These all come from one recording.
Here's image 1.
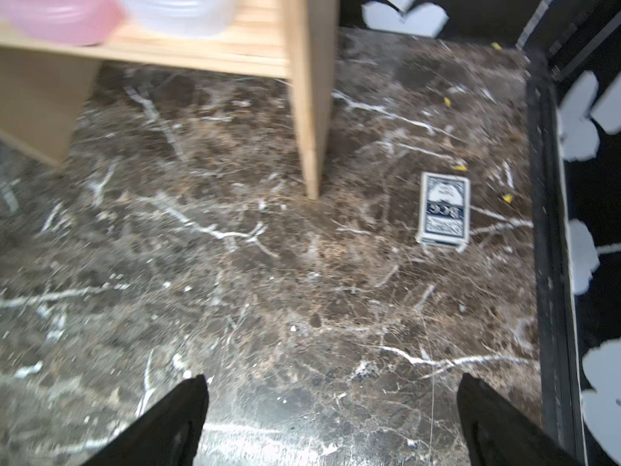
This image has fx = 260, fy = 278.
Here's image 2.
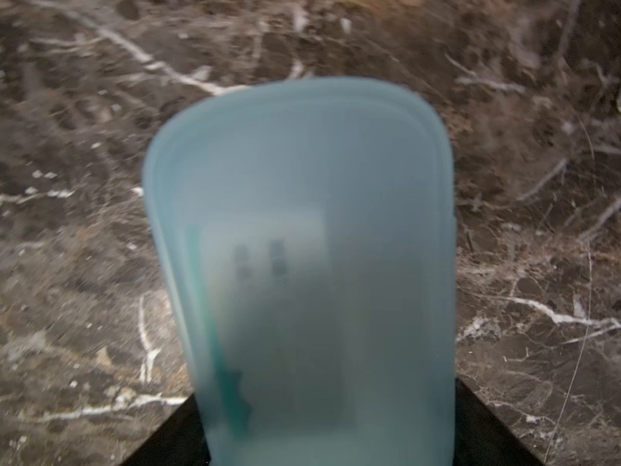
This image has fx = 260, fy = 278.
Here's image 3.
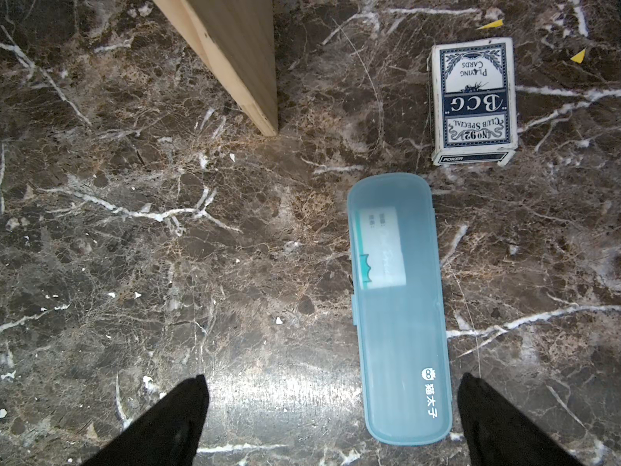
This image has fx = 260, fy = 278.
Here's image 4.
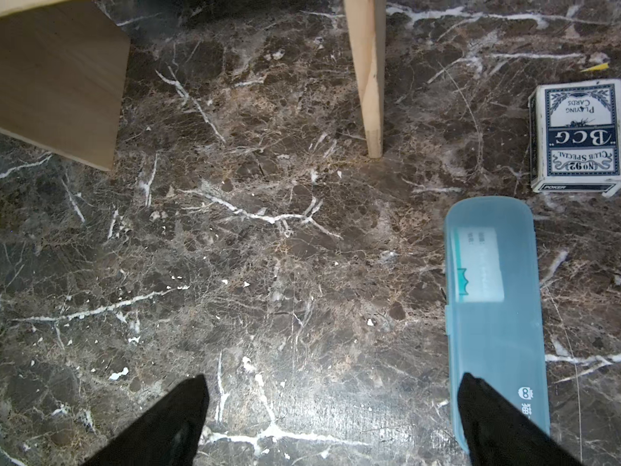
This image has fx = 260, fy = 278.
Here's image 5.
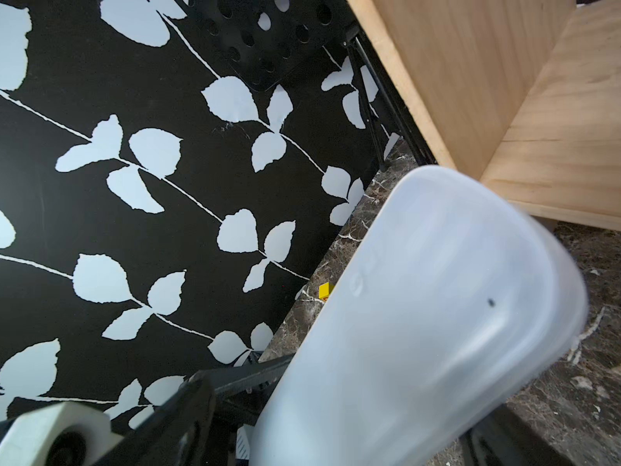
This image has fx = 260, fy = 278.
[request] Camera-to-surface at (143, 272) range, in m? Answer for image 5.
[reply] ~0.529 m
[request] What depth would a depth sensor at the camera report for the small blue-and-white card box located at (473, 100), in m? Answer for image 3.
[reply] ~0.216 m
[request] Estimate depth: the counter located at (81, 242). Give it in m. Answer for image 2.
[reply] ~0.213 m
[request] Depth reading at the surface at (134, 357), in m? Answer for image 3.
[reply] ~0.277 m
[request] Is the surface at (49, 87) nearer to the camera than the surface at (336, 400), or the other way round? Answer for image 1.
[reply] the surface at (336, 400)
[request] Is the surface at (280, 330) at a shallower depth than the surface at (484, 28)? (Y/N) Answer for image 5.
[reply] N
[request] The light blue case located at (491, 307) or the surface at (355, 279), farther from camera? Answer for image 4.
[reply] the surface at (355, 279)
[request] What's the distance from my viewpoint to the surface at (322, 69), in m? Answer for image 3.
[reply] ~0.259 m
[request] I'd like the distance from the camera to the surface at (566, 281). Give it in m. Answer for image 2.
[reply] ~0.185 m
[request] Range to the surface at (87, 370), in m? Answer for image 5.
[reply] ~0.527 m
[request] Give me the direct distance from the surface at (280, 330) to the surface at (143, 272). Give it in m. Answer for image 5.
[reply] ~0.312 m
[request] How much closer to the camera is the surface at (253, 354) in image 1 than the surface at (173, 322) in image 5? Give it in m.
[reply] 0.242 m
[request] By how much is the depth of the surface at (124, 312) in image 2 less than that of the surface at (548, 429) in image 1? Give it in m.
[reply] 0.075 m
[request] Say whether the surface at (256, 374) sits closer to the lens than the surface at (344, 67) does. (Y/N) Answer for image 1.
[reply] Y
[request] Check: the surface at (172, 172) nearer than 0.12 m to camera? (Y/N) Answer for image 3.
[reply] N
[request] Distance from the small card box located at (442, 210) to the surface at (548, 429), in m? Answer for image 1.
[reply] ~0.280 m
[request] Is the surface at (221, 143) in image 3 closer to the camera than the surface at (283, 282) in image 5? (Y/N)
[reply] Y
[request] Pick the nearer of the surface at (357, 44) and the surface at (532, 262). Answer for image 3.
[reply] the surface at (532, 262)
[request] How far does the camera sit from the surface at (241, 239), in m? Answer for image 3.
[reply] ~0.265 m
